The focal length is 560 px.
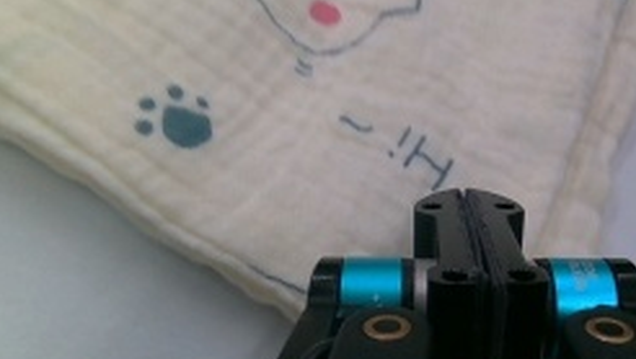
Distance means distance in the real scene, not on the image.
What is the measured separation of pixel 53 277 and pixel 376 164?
0.07 m

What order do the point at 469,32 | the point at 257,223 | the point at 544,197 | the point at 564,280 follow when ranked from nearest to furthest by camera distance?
the point at 564,280 < the point at 257,223 < the point at 544,197 < the point at 469,32

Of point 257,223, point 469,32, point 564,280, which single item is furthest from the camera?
point 469,32

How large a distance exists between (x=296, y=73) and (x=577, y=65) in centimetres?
7.9

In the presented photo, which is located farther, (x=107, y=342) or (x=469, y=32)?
(x=469, y=32)

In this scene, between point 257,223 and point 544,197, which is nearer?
point 257,223

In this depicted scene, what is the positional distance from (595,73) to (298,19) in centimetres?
8.2

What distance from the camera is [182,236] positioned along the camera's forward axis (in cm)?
11.2

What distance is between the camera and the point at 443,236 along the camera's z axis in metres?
0.09

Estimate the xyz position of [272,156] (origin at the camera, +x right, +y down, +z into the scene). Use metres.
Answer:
(-0.009, -0.005, 0.127)

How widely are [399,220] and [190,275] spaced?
0.04 metres

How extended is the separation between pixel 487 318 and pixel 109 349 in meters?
0.07

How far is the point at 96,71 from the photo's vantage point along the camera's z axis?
124 mm

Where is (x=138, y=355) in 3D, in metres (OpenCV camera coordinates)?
(-0.032, 0.032, 0.107)

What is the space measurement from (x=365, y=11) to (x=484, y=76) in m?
0.04

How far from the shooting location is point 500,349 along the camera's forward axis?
0.240 feet

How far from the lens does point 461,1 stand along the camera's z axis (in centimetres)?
16.0

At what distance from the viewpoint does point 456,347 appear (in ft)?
0.25

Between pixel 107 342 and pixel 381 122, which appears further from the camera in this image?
pixel 381 122

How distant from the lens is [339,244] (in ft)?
0.33

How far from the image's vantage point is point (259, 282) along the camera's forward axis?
0.352 ft

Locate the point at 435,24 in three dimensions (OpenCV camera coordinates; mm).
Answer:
(33, -43, 155)

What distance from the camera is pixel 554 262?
0.259 ft
